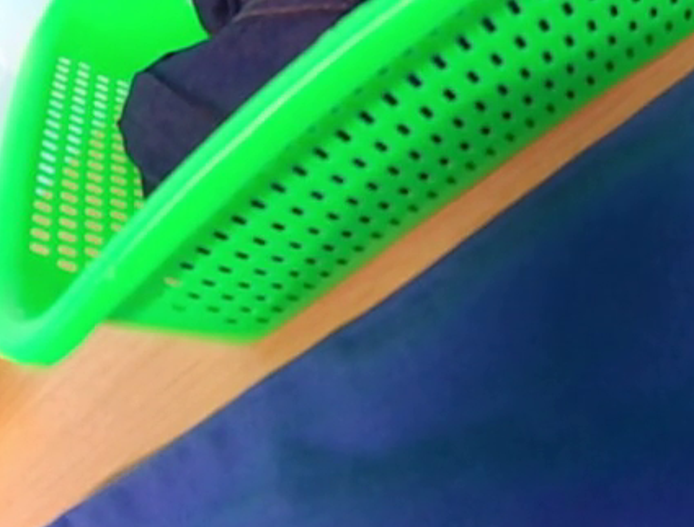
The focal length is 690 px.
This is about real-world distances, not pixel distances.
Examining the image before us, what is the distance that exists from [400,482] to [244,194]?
0.09 meters

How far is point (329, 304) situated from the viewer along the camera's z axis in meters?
0.24

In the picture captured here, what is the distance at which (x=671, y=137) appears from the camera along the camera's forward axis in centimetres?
17.7

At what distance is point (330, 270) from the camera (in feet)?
0.73

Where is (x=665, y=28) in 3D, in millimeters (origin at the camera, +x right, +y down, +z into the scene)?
(89, -68, 173)

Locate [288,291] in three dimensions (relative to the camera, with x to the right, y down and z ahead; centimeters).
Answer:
(-1.9, 0.9, 22.2)

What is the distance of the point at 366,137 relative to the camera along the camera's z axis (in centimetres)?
16.9

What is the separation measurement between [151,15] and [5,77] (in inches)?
7.06

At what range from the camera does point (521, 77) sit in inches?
6.68

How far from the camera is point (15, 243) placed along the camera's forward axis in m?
0.23

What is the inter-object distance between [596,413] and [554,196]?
0.07 metres

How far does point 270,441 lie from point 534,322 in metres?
0.10

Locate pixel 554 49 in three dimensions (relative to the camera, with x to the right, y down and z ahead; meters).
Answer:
(0.052, -0.055, 0.164)

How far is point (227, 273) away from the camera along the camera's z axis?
0.649 ft

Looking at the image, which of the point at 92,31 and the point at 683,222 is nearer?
the point at 683,222

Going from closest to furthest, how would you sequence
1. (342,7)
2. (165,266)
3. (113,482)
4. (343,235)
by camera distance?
(165,266) < (343,235) < (342,7) < (113,482)

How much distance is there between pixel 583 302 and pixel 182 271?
110 millimetres

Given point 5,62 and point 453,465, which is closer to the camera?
point 453,465

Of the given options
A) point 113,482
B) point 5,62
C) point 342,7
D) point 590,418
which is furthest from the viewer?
point 5,62

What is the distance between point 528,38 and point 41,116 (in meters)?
0.22

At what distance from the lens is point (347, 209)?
193 millimetres

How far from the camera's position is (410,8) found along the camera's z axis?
12.3 centimetres
